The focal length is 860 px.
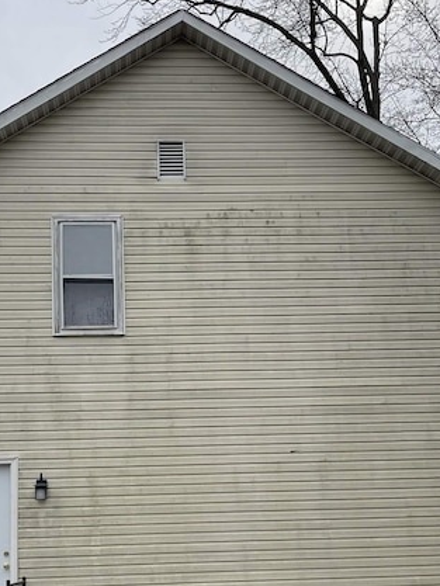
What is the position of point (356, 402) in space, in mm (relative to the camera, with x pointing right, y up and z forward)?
(1541, -1244, 9660)

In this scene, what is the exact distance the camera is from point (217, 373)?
954cm

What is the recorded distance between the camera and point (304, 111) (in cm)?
1054

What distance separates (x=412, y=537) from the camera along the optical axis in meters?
9.32

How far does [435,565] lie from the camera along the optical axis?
30.4ft

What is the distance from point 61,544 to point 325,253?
445 cm

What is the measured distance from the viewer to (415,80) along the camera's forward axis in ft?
57.3

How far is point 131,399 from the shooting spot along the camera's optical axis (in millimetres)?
9326

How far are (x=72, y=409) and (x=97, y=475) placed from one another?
777mm

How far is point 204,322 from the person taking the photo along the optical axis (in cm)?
969

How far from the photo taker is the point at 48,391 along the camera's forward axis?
928 centimetres

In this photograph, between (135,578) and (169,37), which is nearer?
(135,578)

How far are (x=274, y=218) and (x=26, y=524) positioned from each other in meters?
4.48

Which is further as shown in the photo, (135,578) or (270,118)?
(270,118)

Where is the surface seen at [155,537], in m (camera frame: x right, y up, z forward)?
(-0.69, -2.63, 8.97)

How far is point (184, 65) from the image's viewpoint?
34.6ft

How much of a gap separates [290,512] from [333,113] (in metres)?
4.66

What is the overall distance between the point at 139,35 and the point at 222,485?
520cm

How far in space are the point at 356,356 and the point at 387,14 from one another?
1013cm

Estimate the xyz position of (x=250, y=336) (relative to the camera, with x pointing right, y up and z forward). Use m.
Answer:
(0.35, -0.50, 9.71)

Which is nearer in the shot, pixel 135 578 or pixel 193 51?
pixel 135 578
